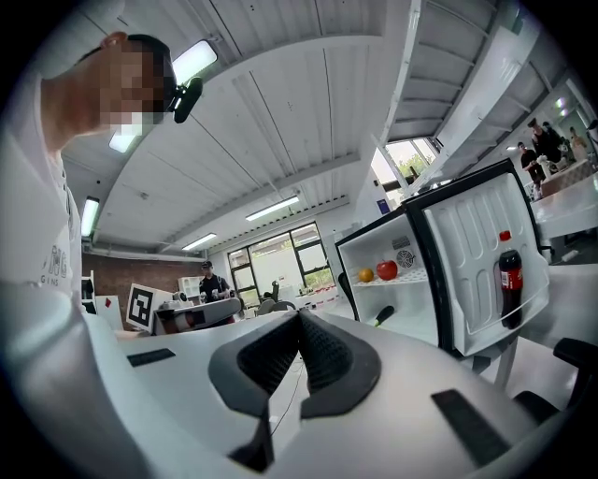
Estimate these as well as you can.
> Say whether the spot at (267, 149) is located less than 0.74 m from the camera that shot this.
no
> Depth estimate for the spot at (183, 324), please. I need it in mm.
Close to 152 mm.
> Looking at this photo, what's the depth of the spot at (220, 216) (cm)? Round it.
It's about 274 cm away.
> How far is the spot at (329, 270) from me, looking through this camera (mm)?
It's roughly 3939 mm from the lens.
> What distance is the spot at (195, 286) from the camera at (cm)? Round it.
384 cm from the camera.
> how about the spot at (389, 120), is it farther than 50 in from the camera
no
